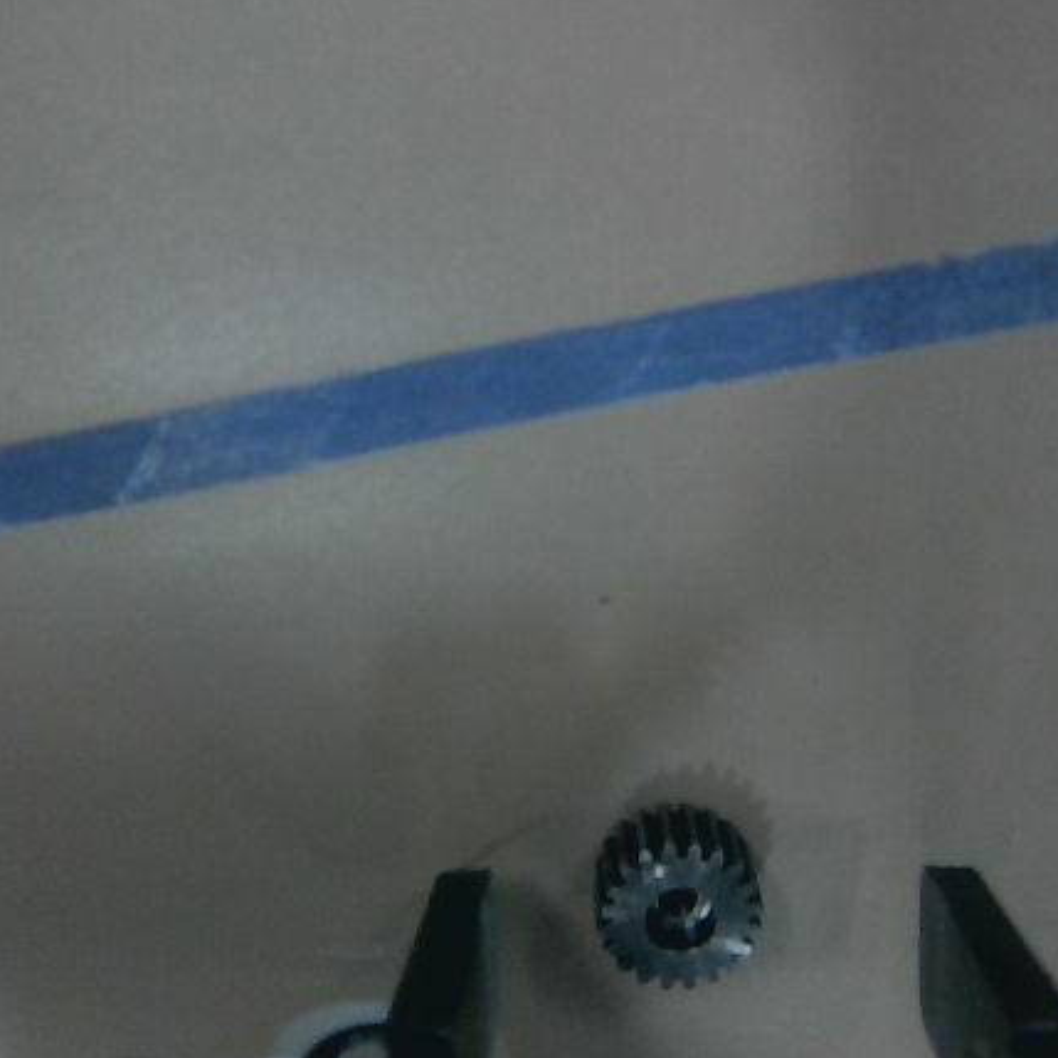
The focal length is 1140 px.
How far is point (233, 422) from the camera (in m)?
0.140
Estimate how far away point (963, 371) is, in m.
0.142
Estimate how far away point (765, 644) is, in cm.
15.0
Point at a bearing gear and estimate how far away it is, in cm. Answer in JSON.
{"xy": [676, 876], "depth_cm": 15.2}
